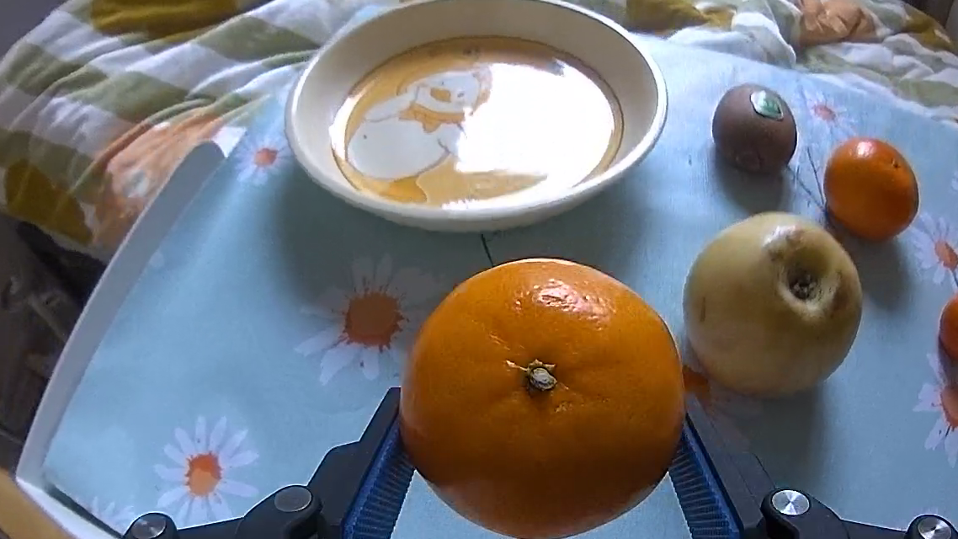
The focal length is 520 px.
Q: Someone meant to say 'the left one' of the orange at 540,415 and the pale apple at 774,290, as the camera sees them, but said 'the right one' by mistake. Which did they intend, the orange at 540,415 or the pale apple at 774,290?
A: the orange
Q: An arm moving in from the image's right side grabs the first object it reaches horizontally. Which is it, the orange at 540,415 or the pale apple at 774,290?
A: the pale apple
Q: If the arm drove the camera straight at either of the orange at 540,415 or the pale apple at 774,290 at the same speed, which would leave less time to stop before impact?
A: the orange
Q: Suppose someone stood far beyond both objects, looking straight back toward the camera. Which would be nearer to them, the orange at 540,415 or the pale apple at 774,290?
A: the pale apple
